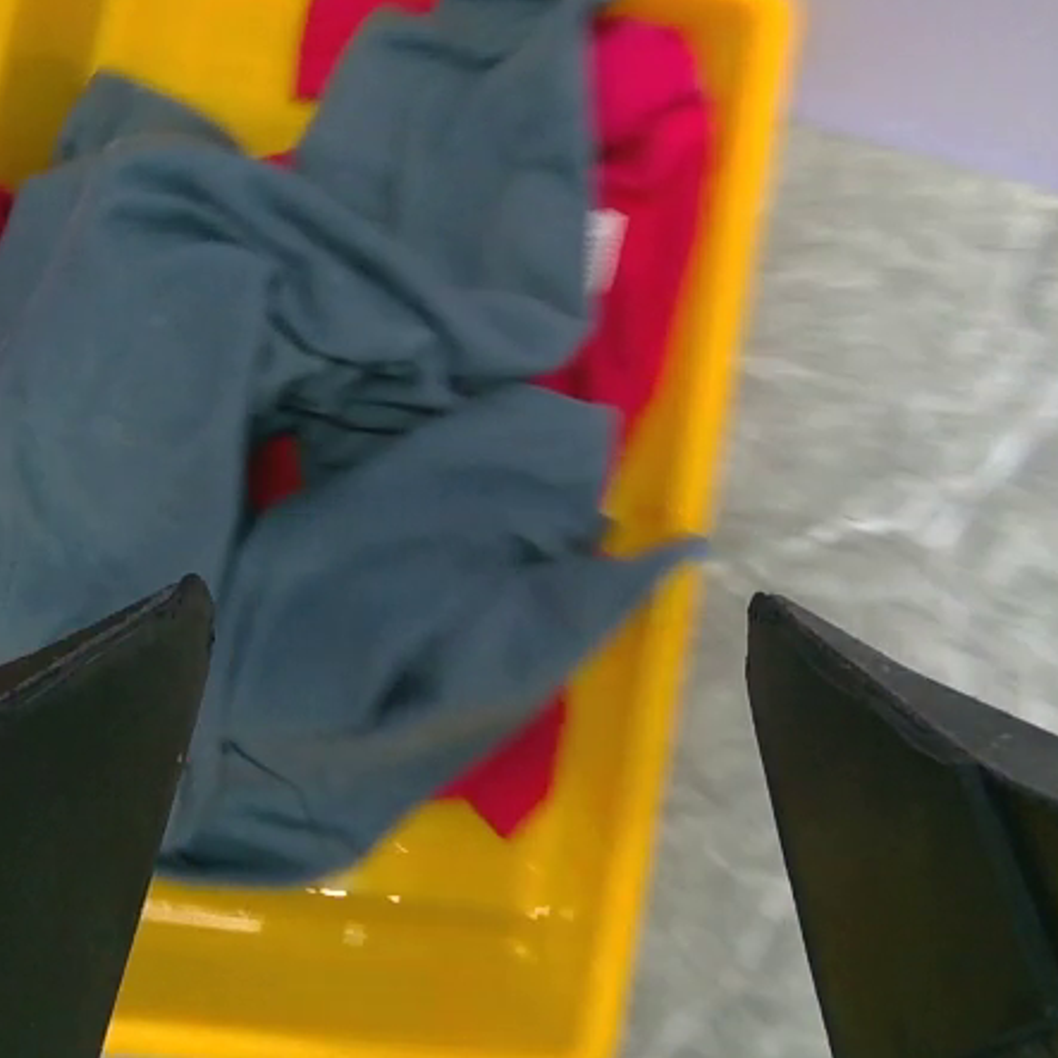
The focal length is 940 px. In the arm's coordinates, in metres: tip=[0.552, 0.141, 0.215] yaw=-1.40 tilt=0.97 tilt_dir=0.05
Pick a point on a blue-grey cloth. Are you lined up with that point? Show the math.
Blue-grey cloth: pixel (185, 302)
Where the gripper would land if lowered vertically: (419, 594)
Offset right in the picture ≈ -0.063 m
Offset up in the picture ≈ 0.074 m
Picture right, in the arm's axes = (cos(yaw), sin(yaw)) = (cos(-1.40), sin(-1.40)) = (0.170, -0.985)
Picture up, in the arm's axes = (-sin(yaw), cos(yaw)) = (0.985, 0.170)
Move = offset right × picture right + offset up × picture up = -0.063 × (0.170, -0.985) + 0.074 × (0.985, 0.170) = (0.062, 0.075) m
New position = tip + move = (0.552, 0.141) + (0.062, 0.075) = (0.614, 0.216) m
Distance to move = √(0.062² + 0.075²) = 0.097 m
Lined up (within 0.02 m)? 0.097 ≥ 0.02, so no
